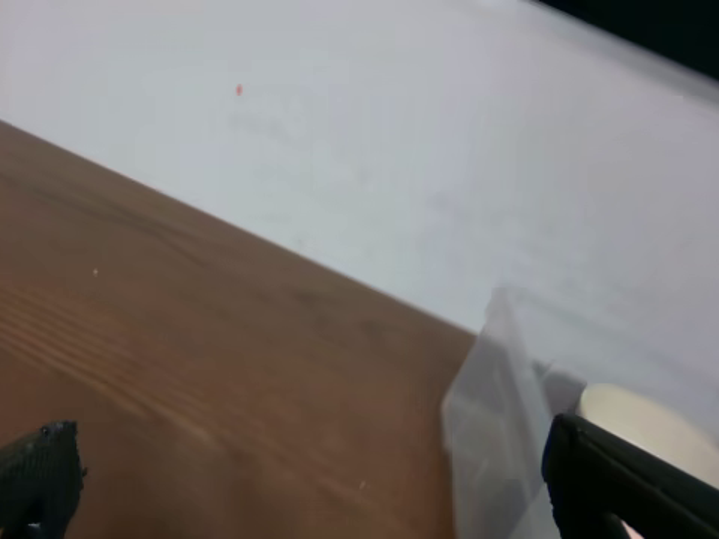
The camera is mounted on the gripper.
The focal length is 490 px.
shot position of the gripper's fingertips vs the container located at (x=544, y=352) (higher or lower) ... Lower.
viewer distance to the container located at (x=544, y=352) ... 47 cm.
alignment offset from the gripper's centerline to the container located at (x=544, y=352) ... 23 cm right, then 20 cm down.
